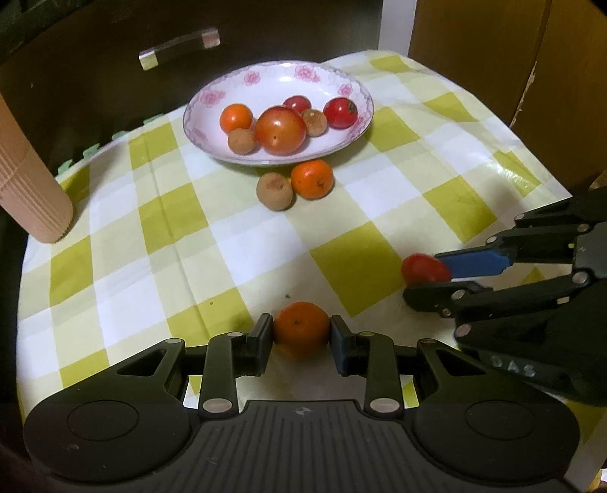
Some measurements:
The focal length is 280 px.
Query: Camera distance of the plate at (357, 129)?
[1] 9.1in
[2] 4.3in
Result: [1] 9.1in
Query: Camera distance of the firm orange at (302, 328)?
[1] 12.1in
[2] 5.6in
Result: [2] 5.6in
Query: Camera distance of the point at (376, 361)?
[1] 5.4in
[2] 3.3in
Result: [2] 3.3in
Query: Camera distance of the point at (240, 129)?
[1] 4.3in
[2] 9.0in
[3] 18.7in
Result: [2] 9.0in
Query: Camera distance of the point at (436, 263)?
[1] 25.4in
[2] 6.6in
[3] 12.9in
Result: [2] 6.6in
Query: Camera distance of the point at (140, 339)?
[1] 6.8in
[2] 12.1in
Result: [1] 6.8in
